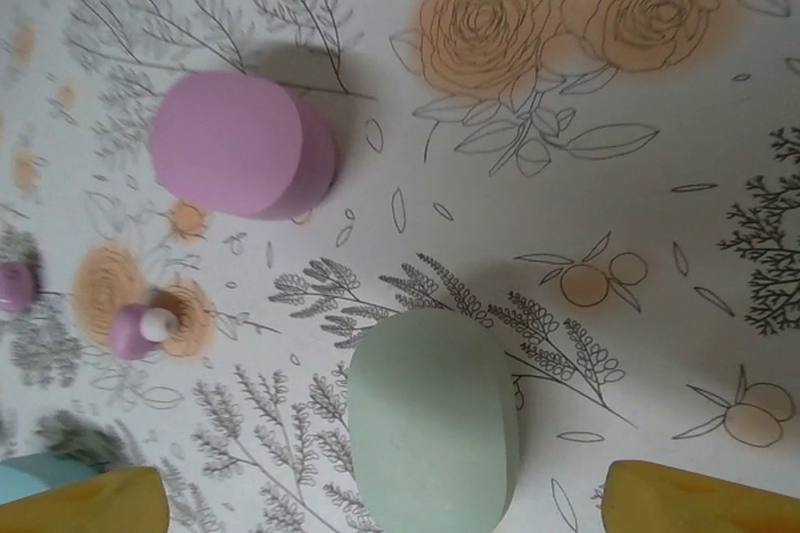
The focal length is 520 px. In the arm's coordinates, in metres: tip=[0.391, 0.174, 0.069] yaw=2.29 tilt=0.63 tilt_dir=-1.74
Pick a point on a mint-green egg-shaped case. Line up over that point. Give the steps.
Mint-green egg-shaped case: at (431, 429)
Spot straight below the gripper: (437, 448)
Offset right in the picture ≈ -0.001 m
Offset up in the picture ≈ 0.005 m
Picture right, in the arm's axes = (cos(yaw), sin(yaw)) = (cos(2.29), sin(2.29)) = (-0.659, 0.752)
Picture up, in the arm's axes = (-sin(yaw), cos(yaw)) = (-0.752, -0.659)
Move = offset right · picture right + offset up · picture up = -0.001 · (-0.659, 0.752) + 0.005 · (-0.752, -0.659) = (-0.003, -0.004) m
Target = tip + move = (0.391, 0.174) + (-0.003, -0.004) = (0.388, 0.170) m
Length of the move = √((-0.003)² + (-0.004)²) = 0.005 m
Lined up before the move (within 0.02 m)? 0.005 < 0.02, so yes
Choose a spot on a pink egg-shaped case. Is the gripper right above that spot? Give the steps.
Pink egg-shaped case: at (241, 145)
Spot straight below the gripper: (437, 448)
Offset right in the picture ≈ -0.057 m
Offset up in the picture ≈ 0.081 m
Picture right, in the arm's axes = (cos(yaw), sin(yaw)) = (cos(2.29), sin(2.29)) = (-0.659, 0.752)
Picture up, in the arm's axes = (-sin(yaw), cos(yaw)) = (-0.752, -0.659)
Move = offset right · picture right + offset up · picture up = -0.057 · (-0.659, 0.752) + 0.081 · (-0.752, -0.659) = (-0.023, -0.096) m
Target = tip + move = (0.391, 0.174) + (-0.023, -0.096) = (0.368, 0.078) m
Length of the move = √((-0.023)² + (-0.096)²) = 0.099 m
Lined up (within 0.02 m)? 0.099 ≥ 0.02, so no
